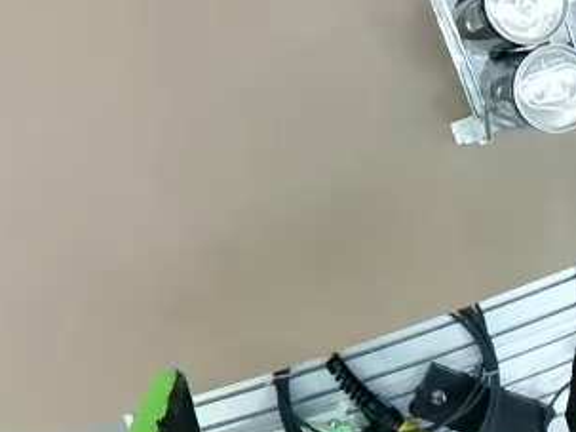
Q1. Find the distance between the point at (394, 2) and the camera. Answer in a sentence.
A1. Measured from the camera, the point at (394, 2) is 0.491m away.

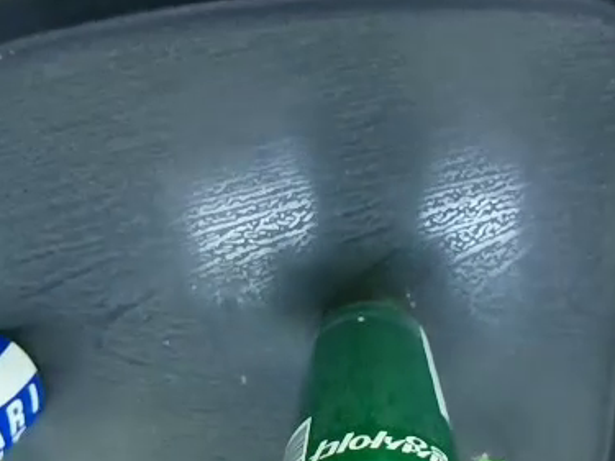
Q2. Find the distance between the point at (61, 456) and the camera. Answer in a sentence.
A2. Measured from the camera, the point at (61, 456) is 0.297m away.

